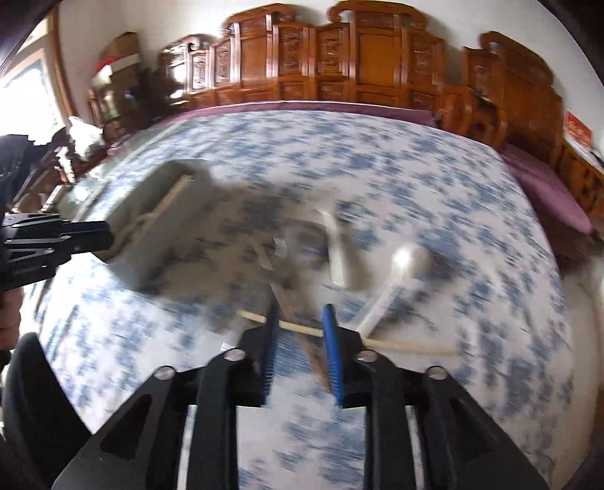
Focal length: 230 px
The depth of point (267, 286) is 0.223 m.
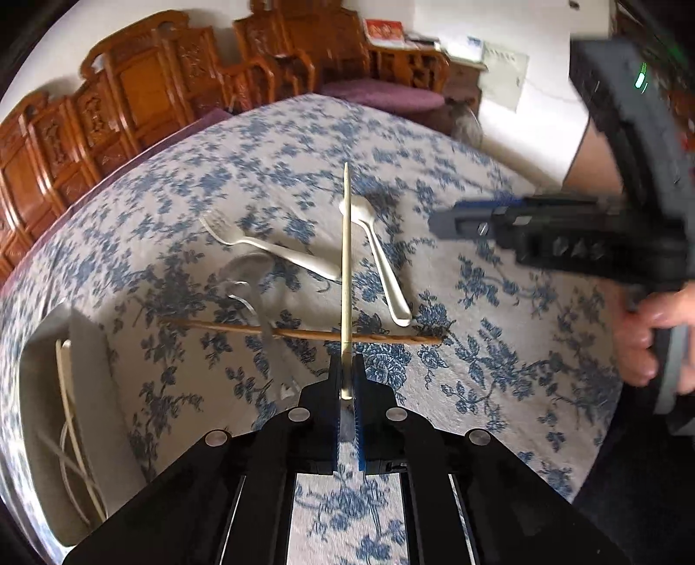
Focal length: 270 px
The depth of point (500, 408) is 0.149 m.
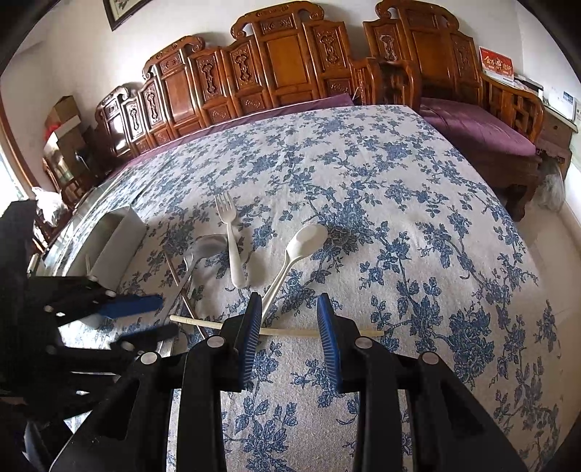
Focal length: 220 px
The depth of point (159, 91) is 1.040 m.
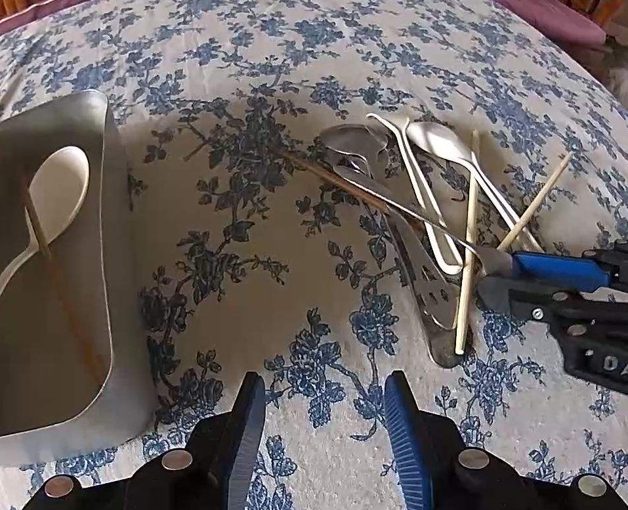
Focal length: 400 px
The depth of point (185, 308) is 0.198 m.
